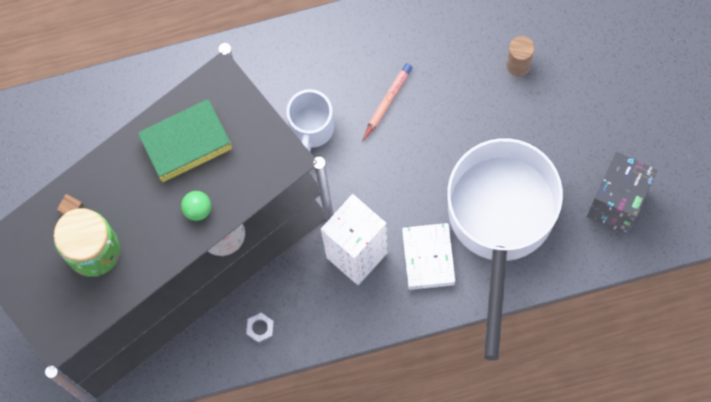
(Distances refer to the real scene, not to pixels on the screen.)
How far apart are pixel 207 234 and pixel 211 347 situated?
355 millimetres

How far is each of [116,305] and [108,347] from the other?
17.3 cm

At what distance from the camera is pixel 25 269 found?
254.5 cm

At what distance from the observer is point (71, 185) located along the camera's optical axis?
2.570m

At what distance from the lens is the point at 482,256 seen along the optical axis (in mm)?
2875

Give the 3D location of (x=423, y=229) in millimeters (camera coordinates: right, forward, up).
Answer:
(104, 2860, -43)

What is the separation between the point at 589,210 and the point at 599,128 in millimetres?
149

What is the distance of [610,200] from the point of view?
2762 mm

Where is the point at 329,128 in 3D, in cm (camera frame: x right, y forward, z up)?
(-4.0, 287.5, 11.1)

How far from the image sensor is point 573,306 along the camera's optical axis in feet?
12.263

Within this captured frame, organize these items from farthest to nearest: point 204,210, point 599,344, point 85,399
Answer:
1. point 599,344
2. point 85,399
3. point 204,210

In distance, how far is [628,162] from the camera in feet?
9.101

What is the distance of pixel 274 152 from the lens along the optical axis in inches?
101.26

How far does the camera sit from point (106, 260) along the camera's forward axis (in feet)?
8.149

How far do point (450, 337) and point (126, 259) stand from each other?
1301 mm

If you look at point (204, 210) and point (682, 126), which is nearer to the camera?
point (204, 210)
